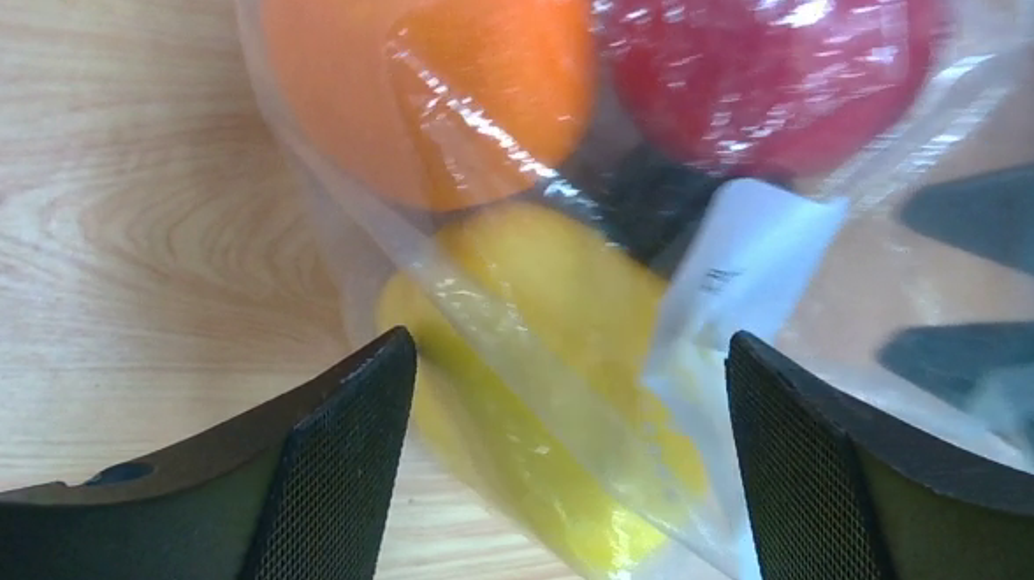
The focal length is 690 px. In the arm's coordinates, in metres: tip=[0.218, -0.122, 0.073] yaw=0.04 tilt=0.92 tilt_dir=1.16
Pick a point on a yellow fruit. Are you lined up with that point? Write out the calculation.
Yellow fruit: pixel (533, 406)
Going straight down, the gripper lands at: (569, 352)
Gap right in the image ≈ -0.008 m
Gap up in the image ≈ -0.011 m
Image right, in the arm's axes = (cos(yaw), sin(yaw)) = (cos(0.04), sin(0.04)) = (0.999, 0.040)
Image up, in the arm's axes = (-sin(yaw), cos(yaw)) = (-0.040, 0.999)
Move = gap right · image right + gap up · image up = -0.008 · (0.999, 0.040) + (-0.011) · (-0.040, 0.999) = (-0.008, -0.011) m
New position = tip + move = (0.218, -0.122) + (-0.008, -0.011) = (0.210, -0.133) m
Length of the move = √((-0.008)² + (-0.011)²) = 0.014 m
Lined up (within 0.02 m)? 0.014 < 0.02, so yes
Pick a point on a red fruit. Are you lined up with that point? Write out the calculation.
Red fruit: pixel (776, 23)
Going straight down, the gripper lands at: (569, 352)
Gap right in the image ≈ 0.047 m
Gap up in the image ≈ 0.074 m
Image right, in the arm's axes = (cos(yaw), sin(yaw)) = (cos(0.04), sin(0.04)) = (0.999, 0.040)
Image up, in the arm's axes = (-sin(yaw), cos(yaw)) = (-0.040, 0.999)
Move = gap right · image right + gap up · image up = 0.047 · (0.999, 0.040) + 0.074 · (-0.040, 0.999) = (0.044, 0.076) m
New position = tip + move = (0.218, -0.122) + (0.044, 0.076) = (0.262, -0.046) m
Length of the move = √(0.044² + 0.076²) = 0.088 m
Lined up (within 0.02 m)? 0.088 ≥ 0.02, so no
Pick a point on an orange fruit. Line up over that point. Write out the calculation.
Orange fruit: pixel (428, 2)
Going straight down, the gripper lands at: (569, 352)
Gap right in the image ≈ -0.027 m
Gap up in the image ≈ 0.073 m
Image right, in the arm's axes = (cos(yaw), sin(yaw)) = (cos(0.04), sin(0.04)) = (0.999, 0.040)
Image up, in the arm's axes = (-sin(yaw), cos(yaw)) = (-0.040, 0.999)
Move = gap right · image right + gap up · image up = -0.027 · (0.999, 0.040) + 0.073 · (-0.040, 0.999) = (-0.030, 0.072) m
New position = tip + move = (0.218, -0.122) + (-0.030, 0.072) = (0.188, -0.050) m
Length of the move = √((-0.030)² + 0.072²) = 0.078 m
Lined up to begin with (within 0.02 m)? 0.078 ≥ 0.02, so no
